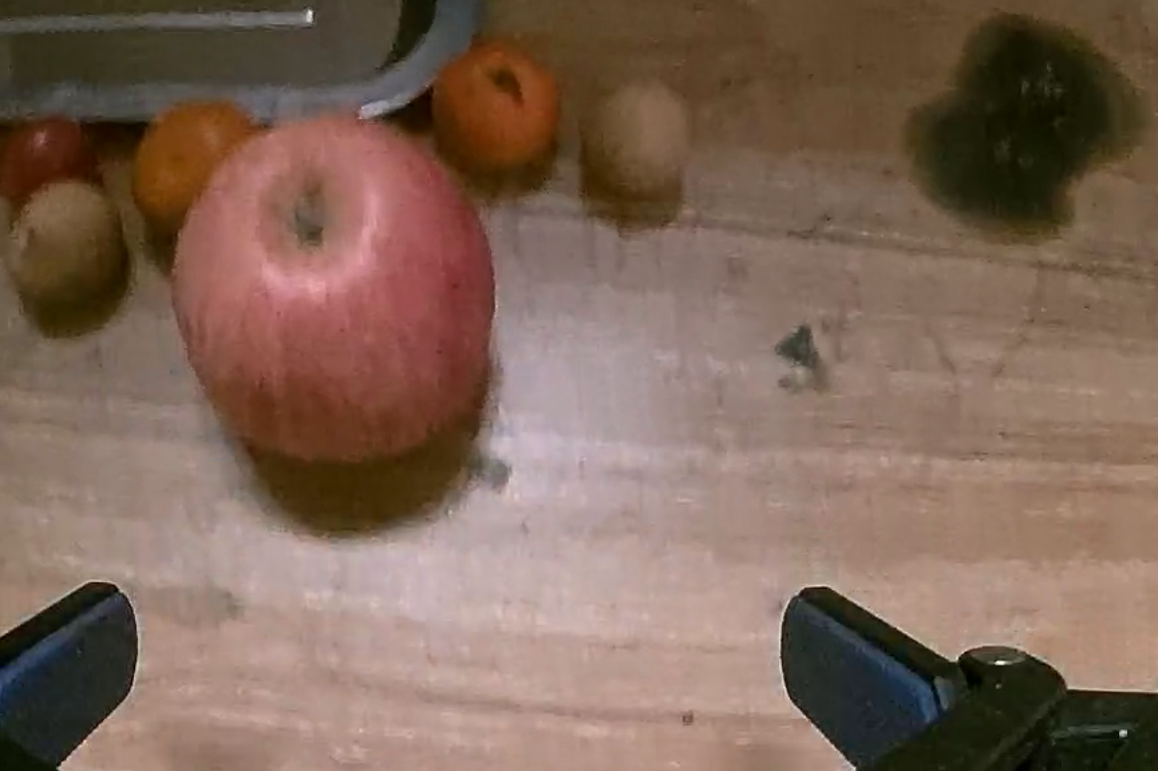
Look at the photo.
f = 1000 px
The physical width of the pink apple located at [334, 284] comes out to 2.4 in.
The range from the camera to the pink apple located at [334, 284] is 6.8 in.
